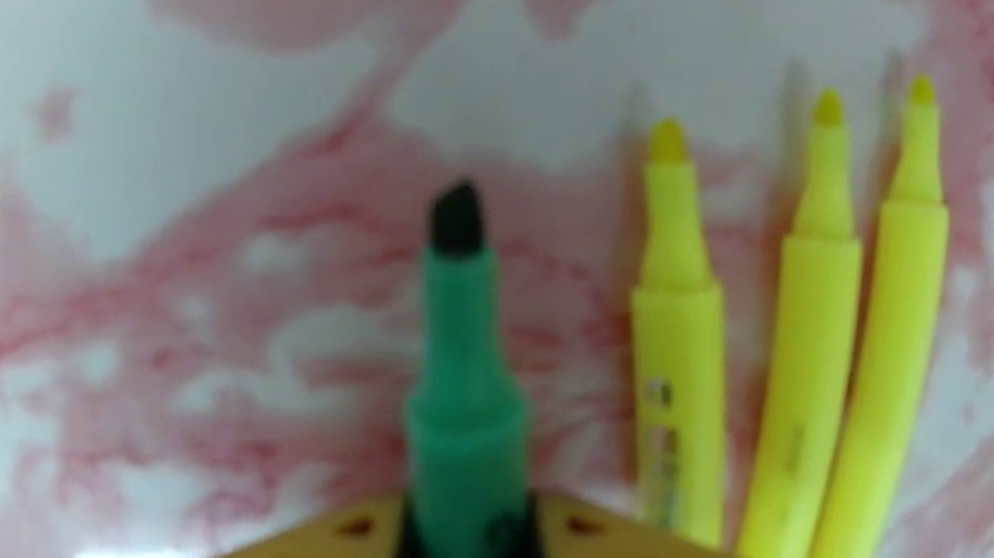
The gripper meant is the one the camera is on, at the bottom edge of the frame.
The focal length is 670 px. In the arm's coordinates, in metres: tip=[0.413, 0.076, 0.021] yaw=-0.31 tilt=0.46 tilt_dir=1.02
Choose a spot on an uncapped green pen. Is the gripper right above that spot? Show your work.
Uncapped green pen: at (462, 439)
Going straight down, the gripper lands at: (490, 526)
Gap right in the picture: about -0.005 m
Gap up in the picture: about 0.022 m
Picture right, in the arm's axes = (cos(yaw), sin(yaw)) = (cos(-0.31), sin(-0.31)) = (0.952, -0.305)
Picture up, in the arm's axes = (-sin(yaw), cos(yaw)) = (0.305, 0.952)
Move = gap right * picture right + gap up * picture up = -0.005 * (0.952, -0.305) + 0.022 * (0.305, 0.952) = (0.002, 0.022) m
Goal = tip + move = (0.413, 0.076) + (0.002, 0.022) = (0.415, 0.098) m
Distance to move = sqrt(0.002^2 + 0.022^2) = 0.022 m
Lined up (within 0.02 m)? 0.022 >= 0.02, so no
